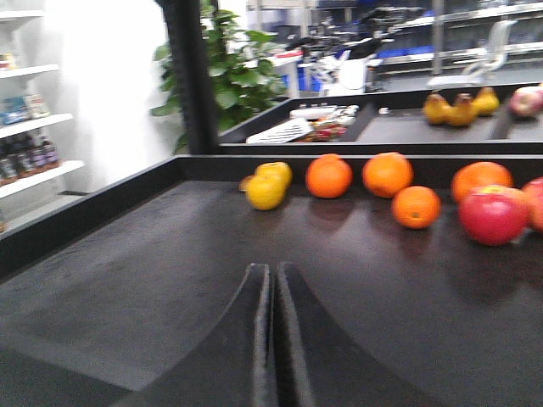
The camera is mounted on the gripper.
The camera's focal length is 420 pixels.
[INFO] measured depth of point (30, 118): 103.6 in
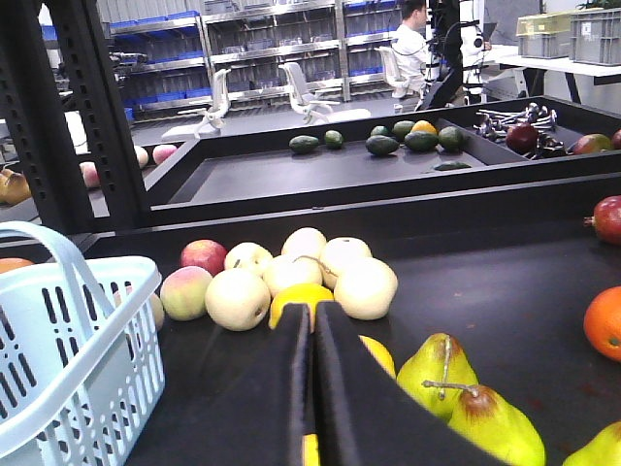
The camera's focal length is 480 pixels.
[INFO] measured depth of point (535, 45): 107.6 in
